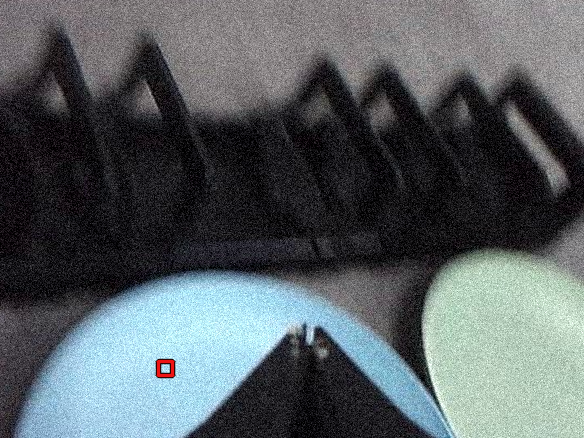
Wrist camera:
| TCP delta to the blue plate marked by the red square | 65 millimeters to the left; 120 millimeters down; 181 millimeters forward |
